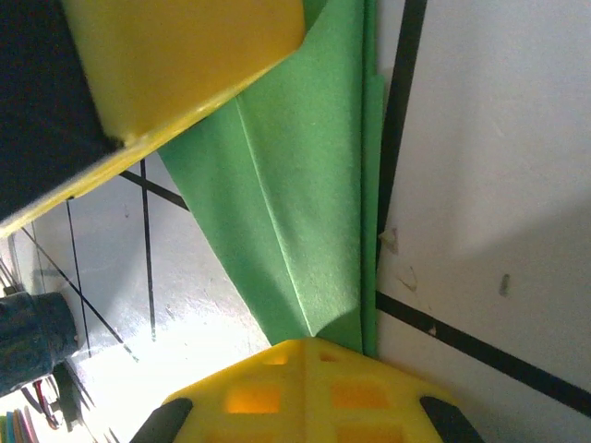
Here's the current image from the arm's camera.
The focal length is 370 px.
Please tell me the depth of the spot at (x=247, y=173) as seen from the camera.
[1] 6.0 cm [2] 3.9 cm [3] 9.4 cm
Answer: [3] 9.4 cm
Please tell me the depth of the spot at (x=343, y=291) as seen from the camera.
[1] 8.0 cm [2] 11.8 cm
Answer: [1] 8.0 cm
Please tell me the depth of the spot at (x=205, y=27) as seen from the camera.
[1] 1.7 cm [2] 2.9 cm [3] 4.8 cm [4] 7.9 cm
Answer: [3] 4.8 cm
